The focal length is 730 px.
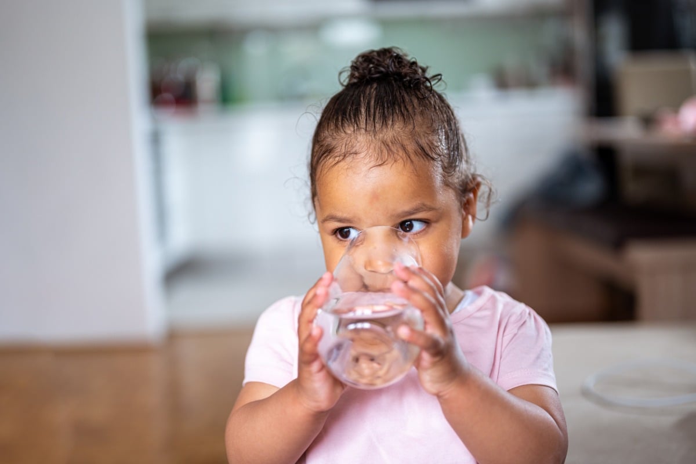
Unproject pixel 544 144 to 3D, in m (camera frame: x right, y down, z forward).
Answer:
(1.24, -0.55, 4.61)

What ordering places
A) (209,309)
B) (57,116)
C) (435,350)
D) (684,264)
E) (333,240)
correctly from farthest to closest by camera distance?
1. (209,309)
2. (57,116)
3. (684,264)
4. (333,240)
5. (435,350)

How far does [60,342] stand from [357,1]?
2895mm

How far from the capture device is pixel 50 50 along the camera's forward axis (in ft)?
9.09

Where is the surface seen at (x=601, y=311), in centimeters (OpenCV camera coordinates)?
(108, 34, 311)

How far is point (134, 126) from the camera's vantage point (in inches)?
111

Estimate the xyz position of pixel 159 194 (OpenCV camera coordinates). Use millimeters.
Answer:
(-1059, -214, 4129)

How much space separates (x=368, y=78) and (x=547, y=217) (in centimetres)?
233

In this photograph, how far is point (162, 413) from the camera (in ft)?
7.22

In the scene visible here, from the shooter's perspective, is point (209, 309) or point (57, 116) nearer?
point (57, 116)

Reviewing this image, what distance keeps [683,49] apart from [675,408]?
3953 mm

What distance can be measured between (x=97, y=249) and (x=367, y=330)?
96.9 inches

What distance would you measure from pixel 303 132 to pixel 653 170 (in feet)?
6.97

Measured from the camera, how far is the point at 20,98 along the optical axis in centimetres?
279

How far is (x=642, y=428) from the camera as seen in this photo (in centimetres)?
94

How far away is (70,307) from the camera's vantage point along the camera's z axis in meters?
2.92

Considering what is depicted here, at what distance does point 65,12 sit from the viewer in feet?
9.08

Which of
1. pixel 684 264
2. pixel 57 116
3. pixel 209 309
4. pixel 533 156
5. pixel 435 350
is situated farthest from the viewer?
pixel 533 156

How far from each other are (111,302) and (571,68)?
328 centimetres

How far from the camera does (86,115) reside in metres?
2.80

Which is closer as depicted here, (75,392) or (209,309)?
(75,392)

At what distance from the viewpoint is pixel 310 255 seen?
4809mm

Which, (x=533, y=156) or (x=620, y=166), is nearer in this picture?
(x=620, y=166)
